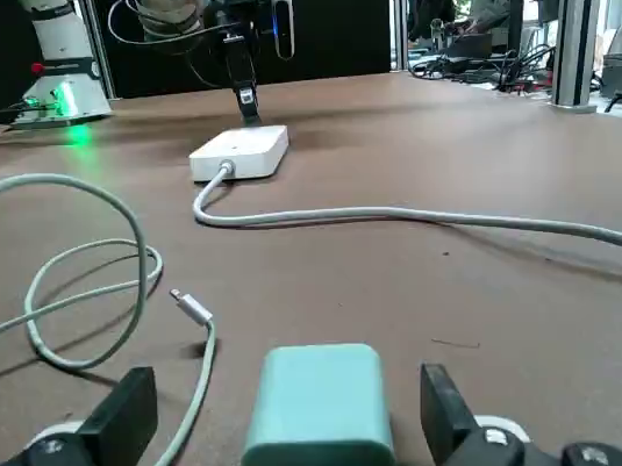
Point to a small connector, then give the depth in centimeters.
=> (x=193, y=306), 21.1 centimeters
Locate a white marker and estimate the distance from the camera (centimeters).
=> no white marker in view
Give the lateral move that would center the gripper on the phone charger @ (x=317, y=408). Answer in centimeters. Number only. Count right as positive.
=> 0.9
